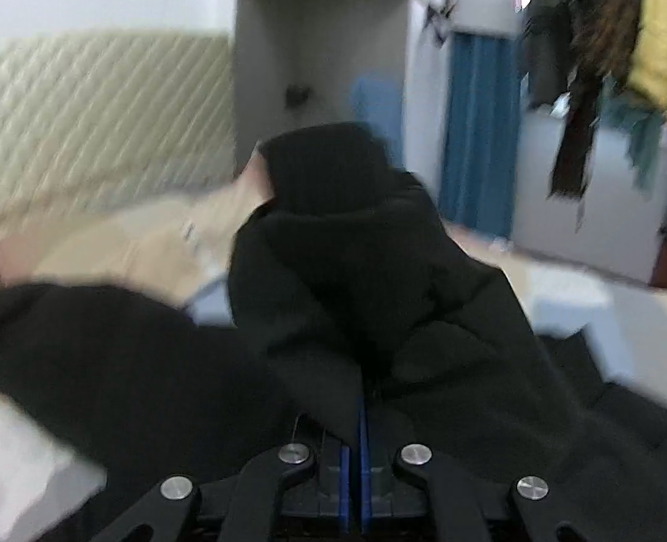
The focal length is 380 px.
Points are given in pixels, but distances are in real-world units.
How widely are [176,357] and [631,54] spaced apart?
1293mm

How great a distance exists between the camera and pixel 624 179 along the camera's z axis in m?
1.590

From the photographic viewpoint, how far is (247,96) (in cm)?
111.4

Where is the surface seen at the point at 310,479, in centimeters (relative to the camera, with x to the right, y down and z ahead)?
(-0.5, 4.5, 7.3)

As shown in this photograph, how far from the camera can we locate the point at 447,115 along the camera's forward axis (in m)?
1.800

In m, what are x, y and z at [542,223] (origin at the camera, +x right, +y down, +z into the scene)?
(1.202, -0.285, 1.926)

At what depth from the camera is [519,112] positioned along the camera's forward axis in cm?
167.3

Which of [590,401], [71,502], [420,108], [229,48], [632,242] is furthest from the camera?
[632,242]

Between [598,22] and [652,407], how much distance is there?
0.995m

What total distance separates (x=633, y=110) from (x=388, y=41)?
1.074 metres

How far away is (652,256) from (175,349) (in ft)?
7.953

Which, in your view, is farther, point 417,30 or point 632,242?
point 632,242

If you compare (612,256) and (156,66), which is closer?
(156,66)

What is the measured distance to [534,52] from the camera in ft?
3.738

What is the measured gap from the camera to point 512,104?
65.69 inches

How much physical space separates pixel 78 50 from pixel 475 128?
178.5 centimetres

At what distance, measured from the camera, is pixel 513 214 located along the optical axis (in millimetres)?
1983

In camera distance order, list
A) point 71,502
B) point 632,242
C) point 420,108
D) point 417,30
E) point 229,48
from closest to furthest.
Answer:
point 71,502, point 229,48, point 417,30, point 420,108, point 632,242

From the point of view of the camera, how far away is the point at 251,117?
116.5 cm

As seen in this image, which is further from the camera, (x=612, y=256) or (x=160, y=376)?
(x=612, y=256)

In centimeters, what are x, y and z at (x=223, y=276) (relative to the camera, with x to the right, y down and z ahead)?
(-18.1, 0.8, 60.3)

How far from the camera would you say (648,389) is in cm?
34.7

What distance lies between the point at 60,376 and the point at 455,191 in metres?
1.982
